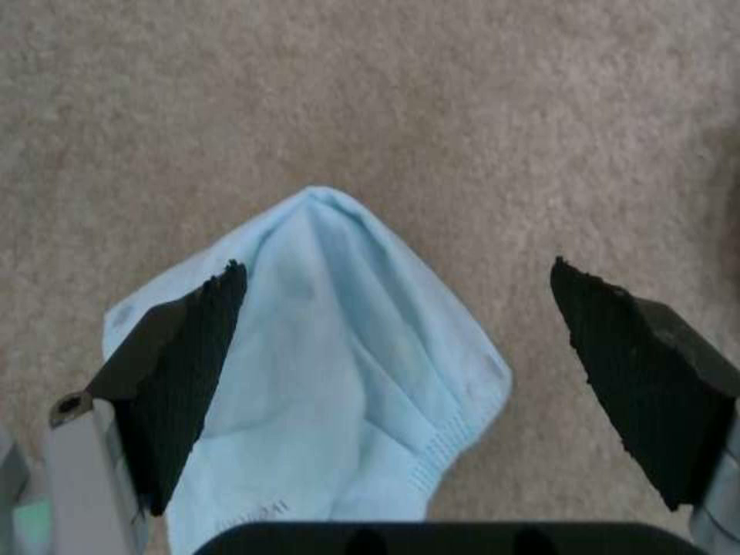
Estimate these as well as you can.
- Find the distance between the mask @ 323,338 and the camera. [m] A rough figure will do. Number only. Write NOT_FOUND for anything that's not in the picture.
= 0.14
